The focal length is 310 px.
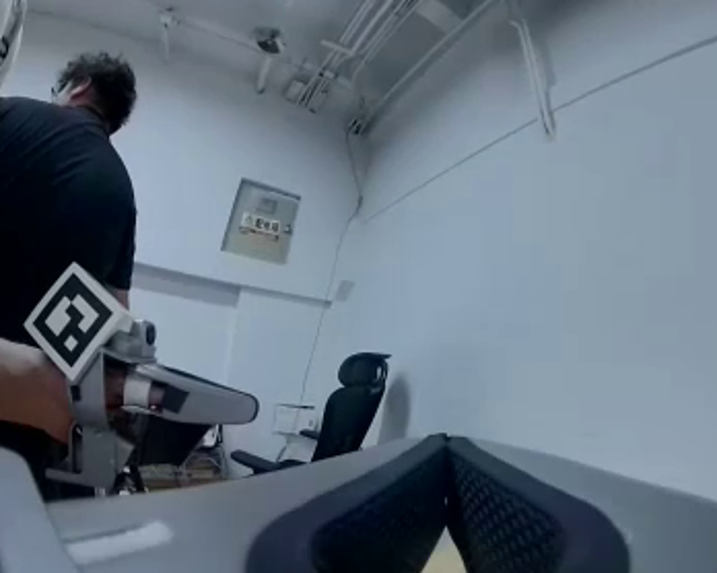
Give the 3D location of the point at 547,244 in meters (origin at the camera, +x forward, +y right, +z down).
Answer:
(0.880, 0.602, -0.143)

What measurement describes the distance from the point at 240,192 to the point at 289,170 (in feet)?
1.32

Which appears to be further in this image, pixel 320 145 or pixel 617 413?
pixel 320 145

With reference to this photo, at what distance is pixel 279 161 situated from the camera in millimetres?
2328

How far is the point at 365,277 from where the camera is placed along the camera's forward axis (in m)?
2.06

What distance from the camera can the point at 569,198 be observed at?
2.709 feet

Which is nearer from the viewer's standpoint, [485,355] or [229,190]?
[485,355]

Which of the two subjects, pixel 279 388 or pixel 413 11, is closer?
pixel 413 11

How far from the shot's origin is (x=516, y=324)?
0.94 meters

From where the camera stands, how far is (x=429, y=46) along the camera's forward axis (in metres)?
1.81

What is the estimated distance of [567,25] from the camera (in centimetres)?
91.4

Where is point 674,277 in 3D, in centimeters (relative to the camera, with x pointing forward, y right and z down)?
(49.8, 73.9, -2.6)

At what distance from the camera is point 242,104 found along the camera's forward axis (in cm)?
223.7

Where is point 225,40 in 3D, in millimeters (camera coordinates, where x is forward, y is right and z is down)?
(1914, -1037, -1706)

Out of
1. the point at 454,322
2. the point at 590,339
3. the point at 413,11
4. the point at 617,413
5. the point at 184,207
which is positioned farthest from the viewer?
the point at 184,207

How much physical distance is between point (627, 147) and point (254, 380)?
235.3 cm

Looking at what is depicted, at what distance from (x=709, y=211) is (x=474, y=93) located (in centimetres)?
131.5

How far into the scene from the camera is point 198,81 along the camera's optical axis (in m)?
2.10

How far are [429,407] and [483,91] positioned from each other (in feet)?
5.13

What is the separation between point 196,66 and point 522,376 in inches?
114.54

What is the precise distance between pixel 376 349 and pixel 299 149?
1653 mm

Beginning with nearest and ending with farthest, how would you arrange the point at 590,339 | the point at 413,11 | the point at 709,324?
1. the point at 709,324
2. the point at 590,339
3. the point at 413,11

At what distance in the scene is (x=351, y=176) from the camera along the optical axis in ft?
8.28
